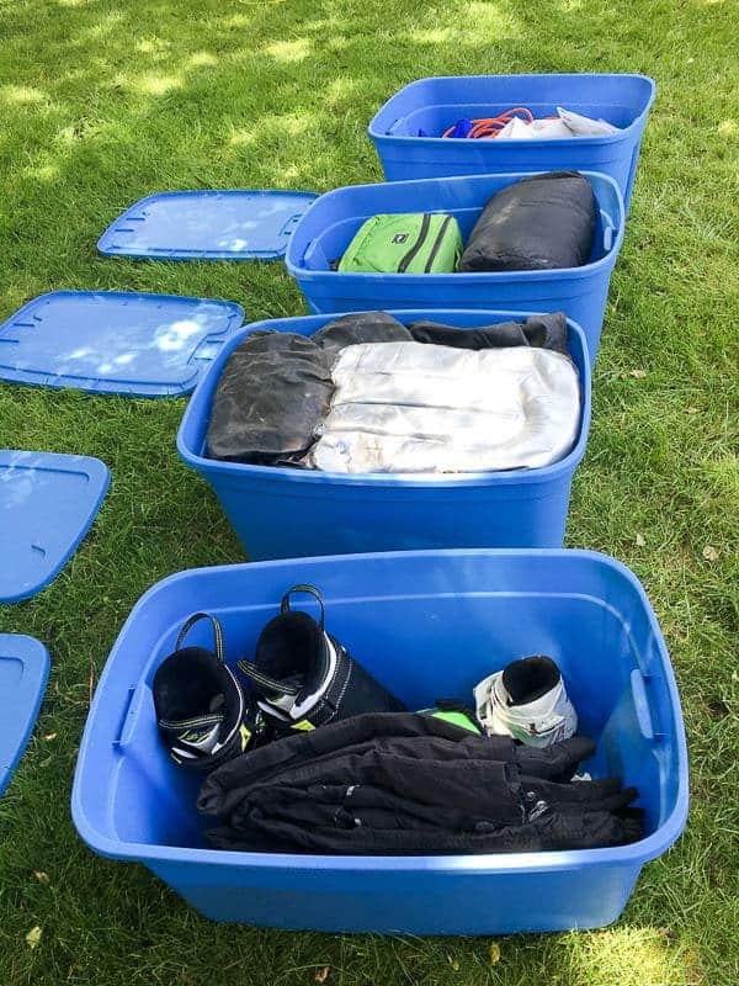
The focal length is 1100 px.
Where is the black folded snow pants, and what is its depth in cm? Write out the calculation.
Position in the image: (413, 794)
Edges: (202, 790), (634, 794)
Apparent size = √((634 − 202)² + (794 − 790)²) = 432 px
Physical size ≈ 64.9 cm
Distance = focal length × physical size / apparent size = 1100 × 64.9 / 432 = 165.3 cm
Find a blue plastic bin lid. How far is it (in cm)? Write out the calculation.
Position in the image: (208, 226)
Edges: (100, 238), (307, 208)
Apparent size = √((307 − 100)² + (238 − 208)²) = 209 px
Physical size ≈ 61.8 cm
Distance = focal length × physical size / apparent size = 1100 × 61.8 / 209 = 325.3 cm
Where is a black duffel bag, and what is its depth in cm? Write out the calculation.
Position in the image: (535, 226)
Edges: (460, 261), (594, 200)
Apparent size = √((594 − 460)² + (261 − 200)²) = 147 px
Physical size ≈ 30.7 cm
Distance = focal length × physical size / apparent size = 1100 × 30.7 / 147 = 229.7 cm
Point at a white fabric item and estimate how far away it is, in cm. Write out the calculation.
Position in the image: (448, 409)
Edges: (325, 419), (579, 402)
Apparent size = √((579 − 325)² + (419 − 402)²) = 255 px
Physical size ≈ 45.8 cm
Distance = focal length × physical size / apparent size = 1100 × 45.8 / 255 = 197.6 cm
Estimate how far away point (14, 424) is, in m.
2.708
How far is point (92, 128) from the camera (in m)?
3.835
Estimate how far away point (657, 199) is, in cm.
303.5
